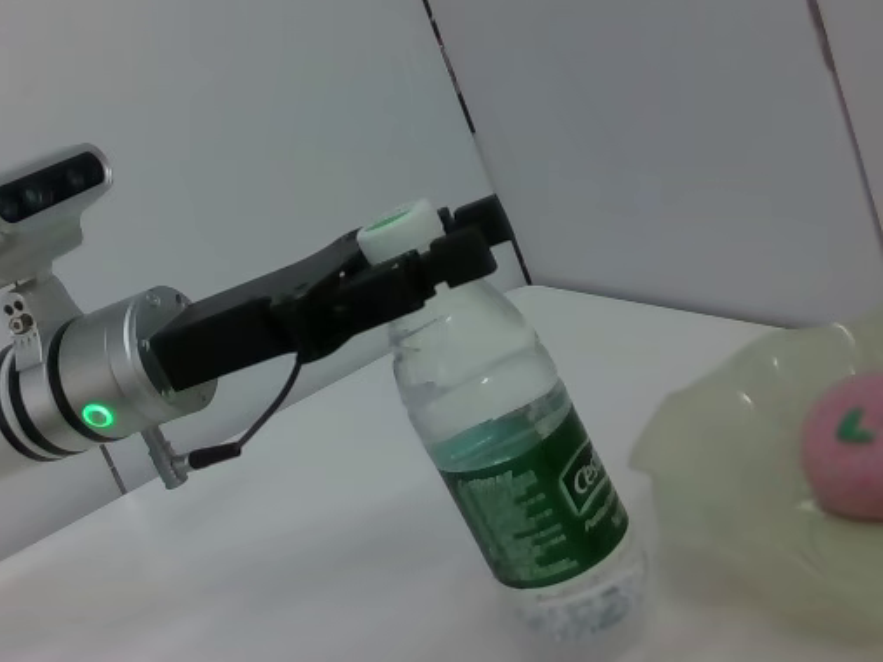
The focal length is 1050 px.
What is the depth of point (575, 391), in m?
0.710
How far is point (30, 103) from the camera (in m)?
0.816
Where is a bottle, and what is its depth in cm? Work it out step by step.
Location: (493, 417)
Opposite edges: (457, 502), (588, 436)
Size in pixels = sqrt((588 - 457)**2 + (502 - 436)**2) = 147 px
Actual size ~ 6.1 cm
Depth = focal length * actual size / size in pixels = 1050 * 6.1 / 147 = 43.6 cm
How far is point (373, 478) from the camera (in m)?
0.699
